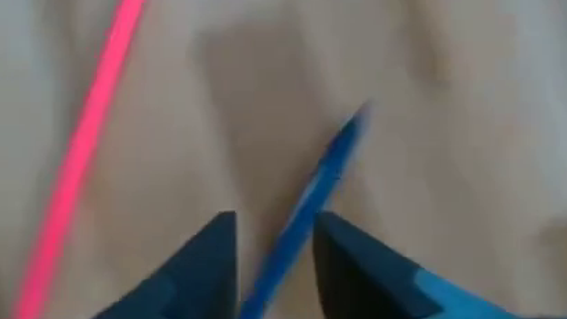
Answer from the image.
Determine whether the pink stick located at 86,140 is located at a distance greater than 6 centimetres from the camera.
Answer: Yes
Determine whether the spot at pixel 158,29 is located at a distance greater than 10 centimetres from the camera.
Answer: Yes
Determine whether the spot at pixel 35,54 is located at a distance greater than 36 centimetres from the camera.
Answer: No
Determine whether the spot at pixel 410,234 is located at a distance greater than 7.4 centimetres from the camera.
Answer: Yes
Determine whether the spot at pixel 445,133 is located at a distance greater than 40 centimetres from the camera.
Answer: No
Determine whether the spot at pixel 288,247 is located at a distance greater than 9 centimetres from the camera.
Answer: Yes
